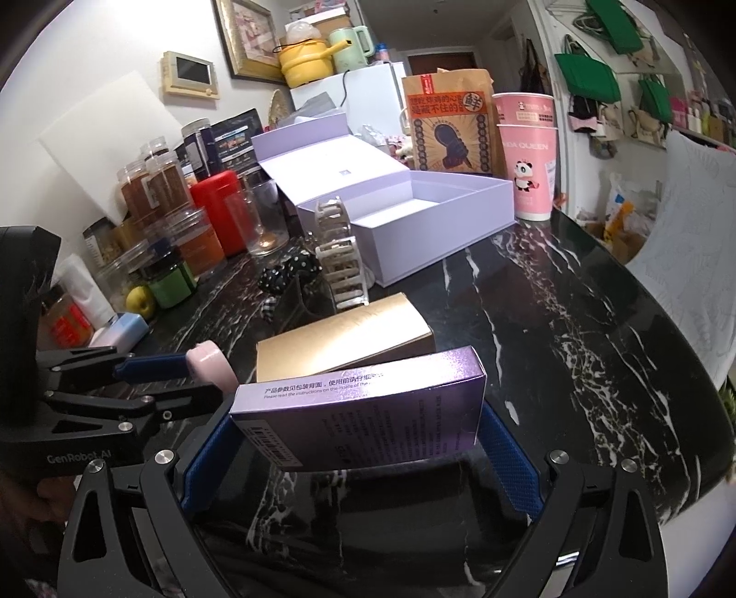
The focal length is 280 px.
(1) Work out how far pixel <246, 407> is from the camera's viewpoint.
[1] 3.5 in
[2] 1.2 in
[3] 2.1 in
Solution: 1
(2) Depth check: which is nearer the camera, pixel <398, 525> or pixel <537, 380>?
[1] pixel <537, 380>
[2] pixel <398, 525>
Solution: 2
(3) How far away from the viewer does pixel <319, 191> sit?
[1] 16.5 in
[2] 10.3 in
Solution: 1
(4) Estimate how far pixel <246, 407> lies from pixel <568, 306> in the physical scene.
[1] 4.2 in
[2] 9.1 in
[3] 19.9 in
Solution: 2
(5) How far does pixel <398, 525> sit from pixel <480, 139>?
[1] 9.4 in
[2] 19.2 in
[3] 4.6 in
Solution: 2
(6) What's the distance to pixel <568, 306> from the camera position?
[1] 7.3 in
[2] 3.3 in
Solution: 1
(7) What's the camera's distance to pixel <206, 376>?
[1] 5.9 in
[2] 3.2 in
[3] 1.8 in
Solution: 1
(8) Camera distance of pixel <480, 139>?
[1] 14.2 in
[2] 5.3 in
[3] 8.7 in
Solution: 1
